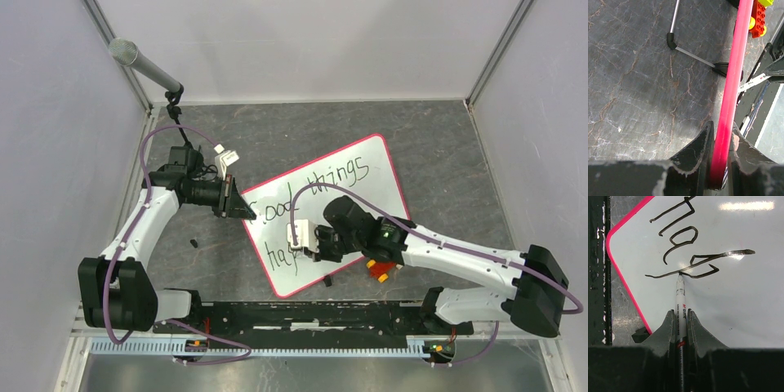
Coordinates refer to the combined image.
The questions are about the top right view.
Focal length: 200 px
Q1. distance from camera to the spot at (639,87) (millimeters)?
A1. Approximately 288 mm

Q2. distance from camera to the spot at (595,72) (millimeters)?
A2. Approximately 257 mm

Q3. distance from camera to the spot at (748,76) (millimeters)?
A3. Approximately 437 mm

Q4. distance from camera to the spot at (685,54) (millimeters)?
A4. Approximately 332 mm

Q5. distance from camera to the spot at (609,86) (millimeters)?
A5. Approximately 265 mm

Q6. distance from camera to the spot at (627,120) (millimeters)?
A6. Approximately 279 mm

